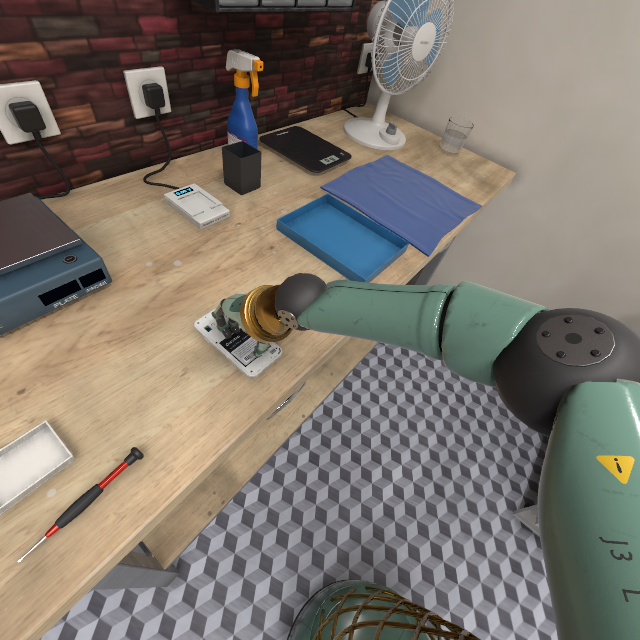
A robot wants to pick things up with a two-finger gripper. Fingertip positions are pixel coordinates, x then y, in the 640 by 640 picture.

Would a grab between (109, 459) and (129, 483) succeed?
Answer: Yes

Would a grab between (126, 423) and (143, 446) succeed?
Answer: No

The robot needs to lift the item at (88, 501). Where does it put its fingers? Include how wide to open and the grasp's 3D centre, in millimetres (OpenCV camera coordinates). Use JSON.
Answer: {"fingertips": [[78, 489], [97, 512]], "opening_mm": 36, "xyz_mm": [-249, 194, 354]}

